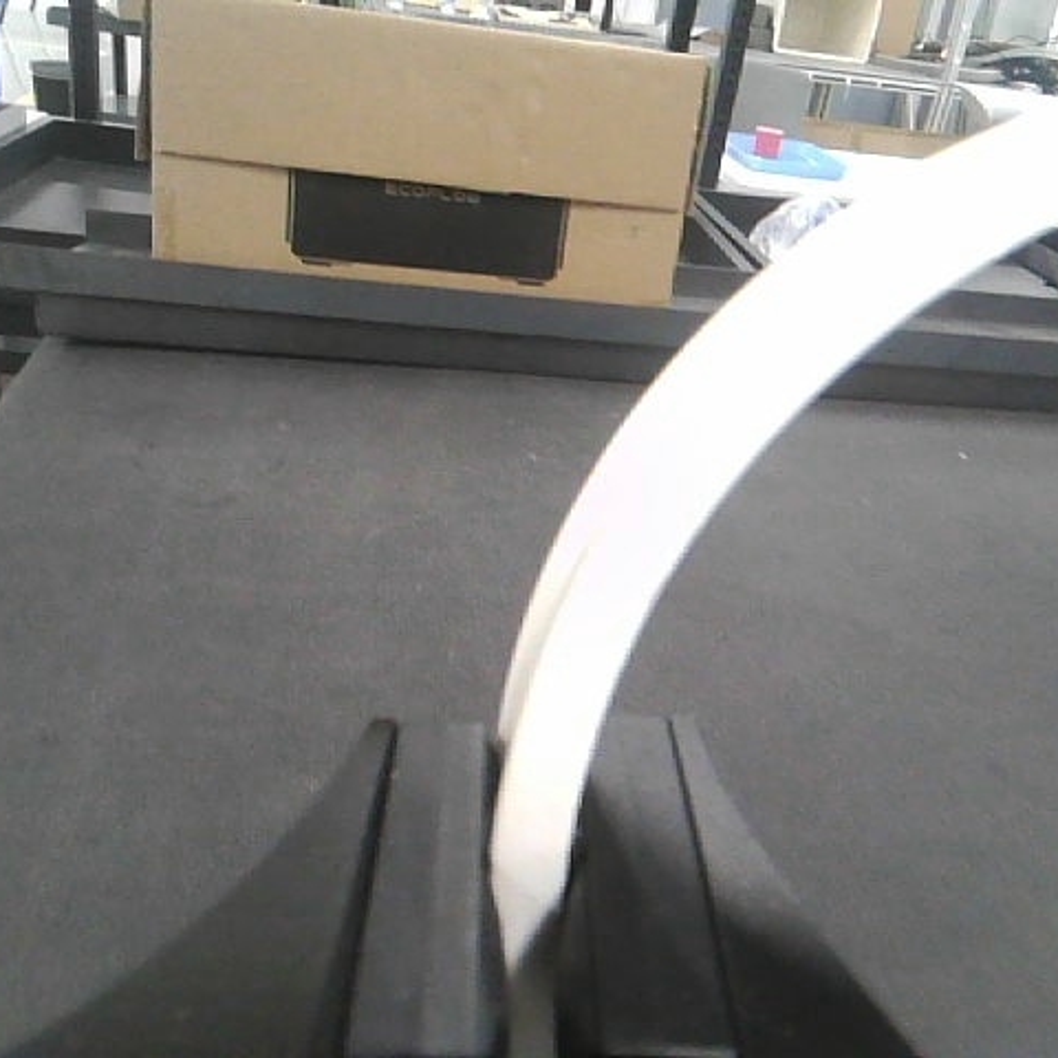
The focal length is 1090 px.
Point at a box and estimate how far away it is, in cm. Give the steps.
Location: (415, 144)
Endpoints: (150, 122), (691, 178)
Size in pixels = sqrt((691 - 150)^2 + (178 - 122)^2) = 544 px
True size: about 44.8 cm
Distance = focal length * true size / size in pixels = 1090 * 44.8 / 544 = 89.8 cm
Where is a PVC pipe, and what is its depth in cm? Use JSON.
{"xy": [679, 441], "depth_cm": 9.1}
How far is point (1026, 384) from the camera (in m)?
1.05
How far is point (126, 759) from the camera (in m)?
0.52
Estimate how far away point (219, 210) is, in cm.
90.1
